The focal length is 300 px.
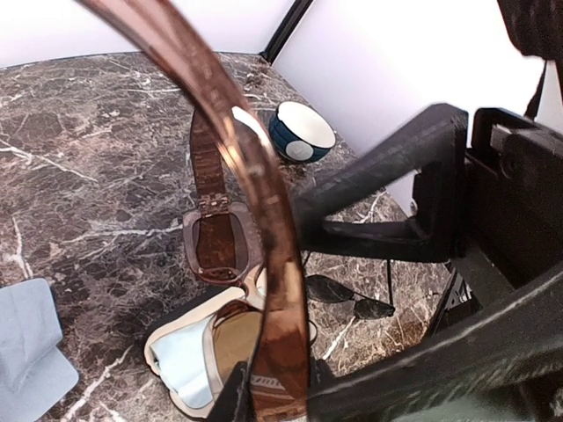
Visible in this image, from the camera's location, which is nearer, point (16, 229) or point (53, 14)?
point (16, 229)

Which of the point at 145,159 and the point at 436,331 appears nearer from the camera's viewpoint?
the point at 145,159

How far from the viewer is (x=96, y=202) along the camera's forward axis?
29.1cm

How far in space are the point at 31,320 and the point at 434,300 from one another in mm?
587

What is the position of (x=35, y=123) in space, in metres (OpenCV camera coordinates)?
(-0.309, -0.115, 0.296)

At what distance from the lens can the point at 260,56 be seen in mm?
717

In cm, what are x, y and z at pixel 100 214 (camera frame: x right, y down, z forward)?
(-18.5, 0.2, 28.7)

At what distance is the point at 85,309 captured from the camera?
22.8cm

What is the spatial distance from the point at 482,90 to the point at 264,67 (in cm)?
50.6

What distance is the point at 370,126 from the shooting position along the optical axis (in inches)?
26.73

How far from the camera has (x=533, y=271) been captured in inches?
2.95

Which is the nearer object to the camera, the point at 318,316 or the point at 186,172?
the point at 318,316

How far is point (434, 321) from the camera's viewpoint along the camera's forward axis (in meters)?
0.455

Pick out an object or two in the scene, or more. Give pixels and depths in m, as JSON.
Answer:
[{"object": "pale blue cloth", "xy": [185, 364], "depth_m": 0.232}]

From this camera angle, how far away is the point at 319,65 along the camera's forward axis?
0.718 meters

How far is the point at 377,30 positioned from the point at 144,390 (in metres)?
0.770

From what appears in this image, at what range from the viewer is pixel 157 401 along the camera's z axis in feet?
0.703
